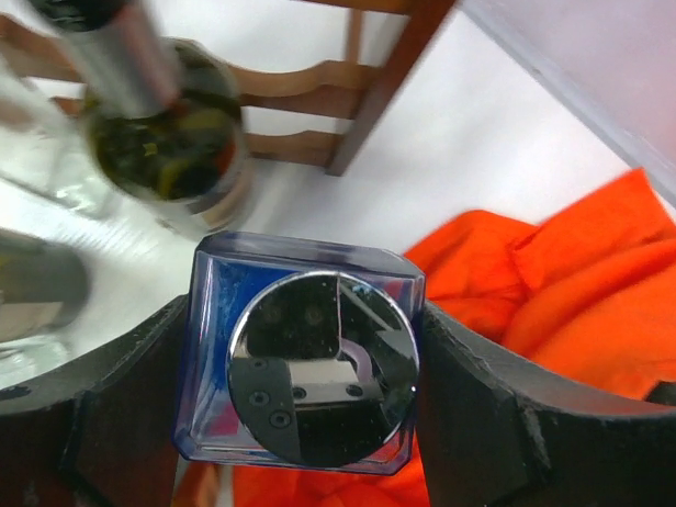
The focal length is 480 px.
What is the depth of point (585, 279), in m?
0.377
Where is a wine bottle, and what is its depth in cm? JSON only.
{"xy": [162, 113], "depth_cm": 18.1}
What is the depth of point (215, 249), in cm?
12.1
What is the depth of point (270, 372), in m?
0.112
